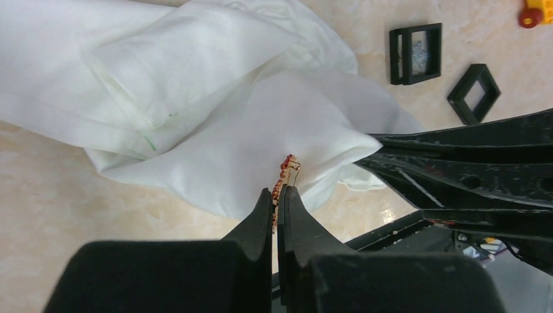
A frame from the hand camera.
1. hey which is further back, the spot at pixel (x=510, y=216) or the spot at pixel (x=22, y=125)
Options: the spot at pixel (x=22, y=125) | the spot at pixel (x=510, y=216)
the spot at pixel (x=22, y=125)
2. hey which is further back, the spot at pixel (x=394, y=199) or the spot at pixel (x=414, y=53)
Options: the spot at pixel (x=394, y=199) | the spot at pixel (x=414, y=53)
the spot at pixel (x=394, y=199)
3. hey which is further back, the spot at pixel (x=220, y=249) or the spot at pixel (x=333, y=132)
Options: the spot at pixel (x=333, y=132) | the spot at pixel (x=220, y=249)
the spot at pixel (x=333, y=132)
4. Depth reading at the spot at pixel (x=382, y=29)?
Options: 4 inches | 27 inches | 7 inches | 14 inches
14 inches
